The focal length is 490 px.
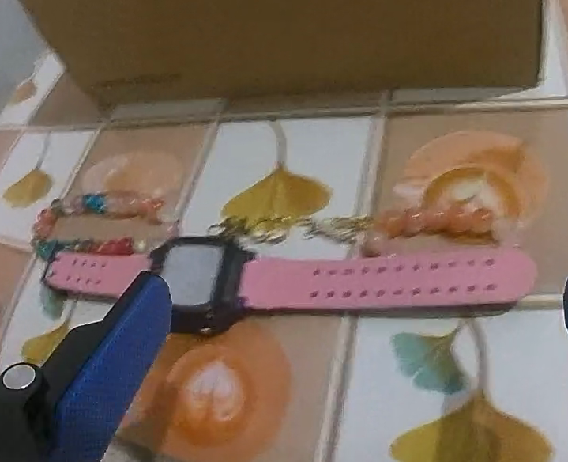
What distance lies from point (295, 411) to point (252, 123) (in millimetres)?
150

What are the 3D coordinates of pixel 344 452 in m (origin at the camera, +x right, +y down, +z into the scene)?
(0.017, 0.075, 0.152)

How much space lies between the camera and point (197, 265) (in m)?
0.193

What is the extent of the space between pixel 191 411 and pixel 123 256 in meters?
0.080

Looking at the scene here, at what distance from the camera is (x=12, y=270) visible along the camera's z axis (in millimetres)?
262

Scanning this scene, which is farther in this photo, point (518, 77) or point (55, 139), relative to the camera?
point (55, 139)

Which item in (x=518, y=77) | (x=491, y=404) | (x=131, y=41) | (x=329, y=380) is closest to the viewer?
(x=491, y=404)

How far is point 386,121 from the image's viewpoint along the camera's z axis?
8.54 inches

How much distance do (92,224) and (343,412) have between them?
0.174 m

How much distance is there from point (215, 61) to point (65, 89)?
185 millimetres

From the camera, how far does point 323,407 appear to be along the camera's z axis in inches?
6.32

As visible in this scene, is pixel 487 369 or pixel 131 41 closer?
pixel 487 369

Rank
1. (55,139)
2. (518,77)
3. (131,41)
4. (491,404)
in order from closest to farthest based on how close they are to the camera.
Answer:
(491,404), (518,77), (131,41), (55,139)

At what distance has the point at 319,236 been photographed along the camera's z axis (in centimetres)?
20.0

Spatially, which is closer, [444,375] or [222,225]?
[444,375]

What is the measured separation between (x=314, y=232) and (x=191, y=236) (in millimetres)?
61

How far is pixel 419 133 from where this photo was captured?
206mm

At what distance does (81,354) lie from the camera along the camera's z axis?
86mm

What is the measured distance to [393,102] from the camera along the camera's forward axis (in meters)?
0.221

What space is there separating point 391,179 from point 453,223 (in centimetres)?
3.6

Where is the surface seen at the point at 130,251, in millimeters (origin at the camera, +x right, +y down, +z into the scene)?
(-73, 12, 225)

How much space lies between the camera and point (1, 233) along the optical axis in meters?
0.287

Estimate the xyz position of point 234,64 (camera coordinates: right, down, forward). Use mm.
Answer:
(-27, -85, 240)
